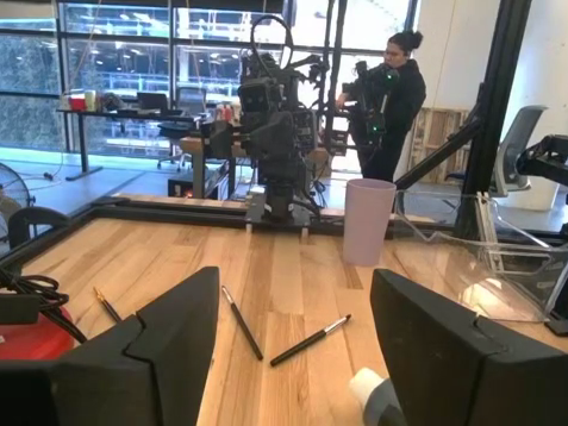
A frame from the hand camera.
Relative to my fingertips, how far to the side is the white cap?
3.0 in right
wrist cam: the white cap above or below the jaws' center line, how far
7.1 in down
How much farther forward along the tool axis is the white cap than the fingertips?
6.1 in
